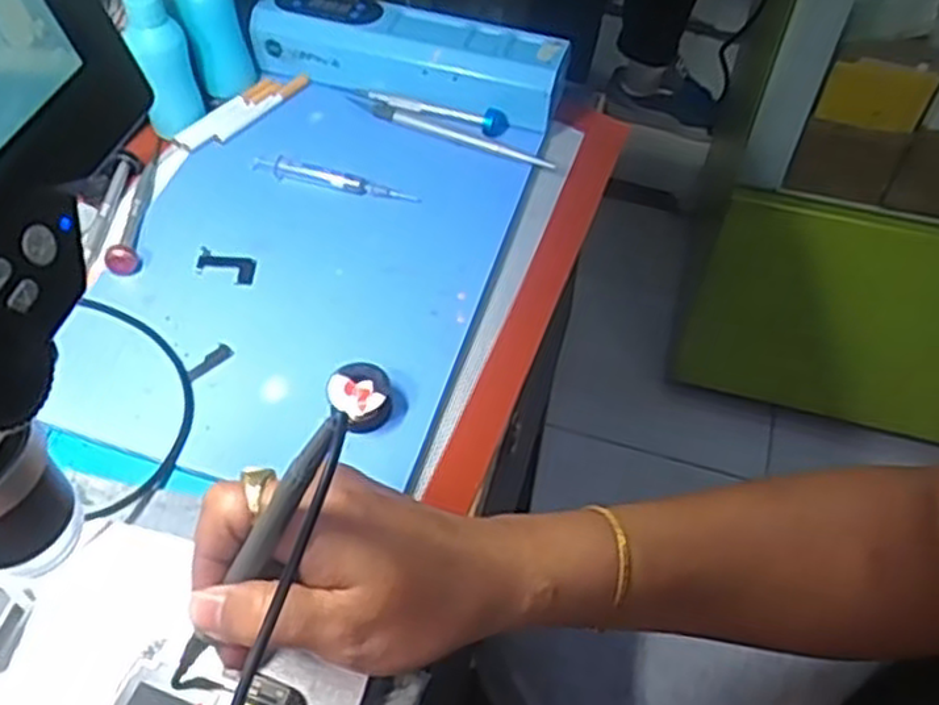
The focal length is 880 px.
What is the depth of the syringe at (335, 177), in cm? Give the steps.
Edges: (255, 161), (415, 202)
True span: about 10.1 cm
Span in the image = sqrt((415 - 255)^2 + (202 - 161)^2) = 165 px
Distance = focal length * true span / span in the image = 880 * 10.1 / 165 = 53.9 cm
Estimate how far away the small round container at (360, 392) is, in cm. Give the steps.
Edges: (359, 361), (359, 433)
True span: about 3.6 cm
Span in the image = 433 - 361 = 72 px
Distance = focal length * true span / span in the image = 880 * 3.6 / 72 = 44.0 cm
